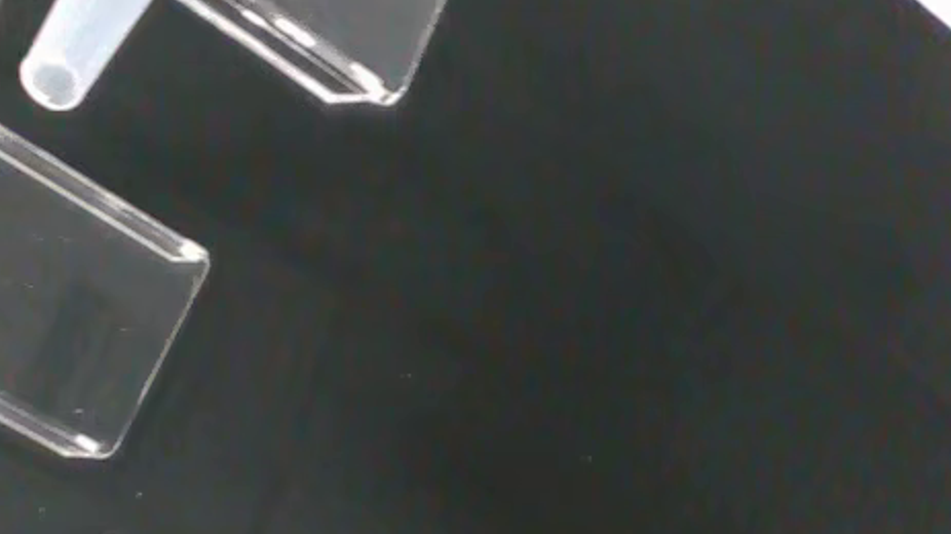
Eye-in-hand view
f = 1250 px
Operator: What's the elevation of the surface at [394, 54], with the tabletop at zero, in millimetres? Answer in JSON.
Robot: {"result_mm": 188}
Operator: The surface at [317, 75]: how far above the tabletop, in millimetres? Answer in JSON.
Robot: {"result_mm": 183}
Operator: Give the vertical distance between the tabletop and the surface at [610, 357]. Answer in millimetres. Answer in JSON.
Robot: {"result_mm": 0}
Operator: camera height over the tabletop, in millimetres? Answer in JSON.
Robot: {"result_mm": 367}
